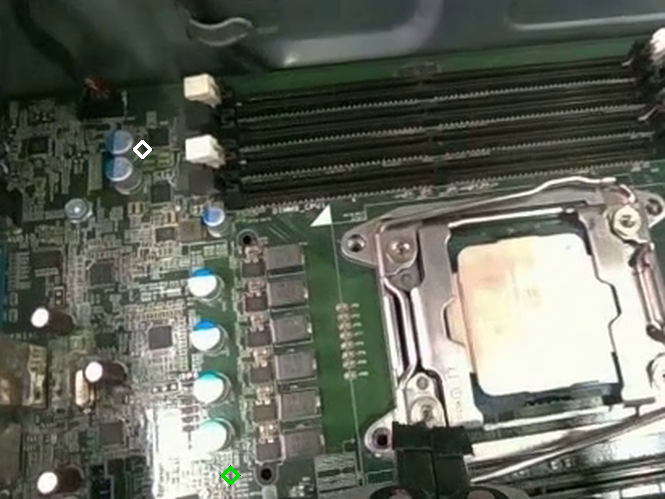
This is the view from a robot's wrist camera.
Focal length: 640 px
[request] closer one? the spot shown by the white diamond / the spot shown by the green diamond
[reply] Of the spot shown by the green diamond and the spot shown by the white diamond, the one nearer the lens is the spot shown by the green diamond.
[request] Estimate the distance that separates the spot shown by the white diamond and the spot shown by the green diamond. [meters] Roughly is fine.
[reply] The vector from the spot shown by the white diamond to the spot shown by the green diamond has a length of 0.10 meters.
